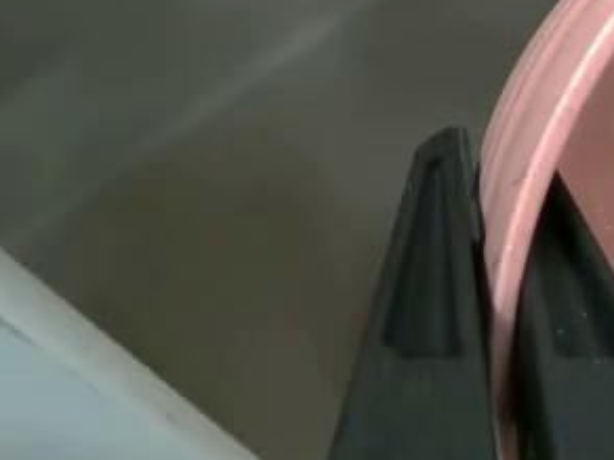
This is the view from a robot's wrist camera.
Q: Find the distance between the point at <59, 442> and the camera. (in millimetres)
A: About 122 mm.
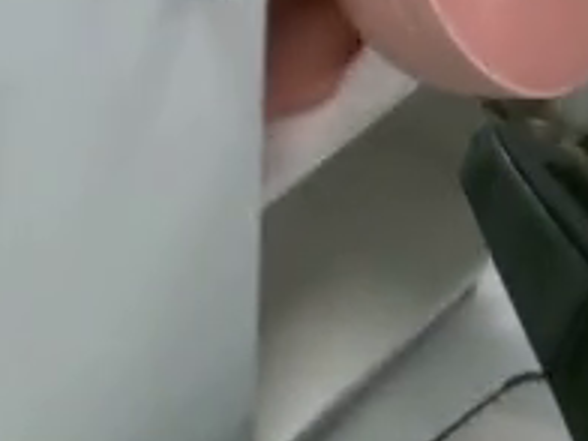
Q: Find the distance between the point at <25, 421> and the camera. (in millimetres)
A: About 391 mm.
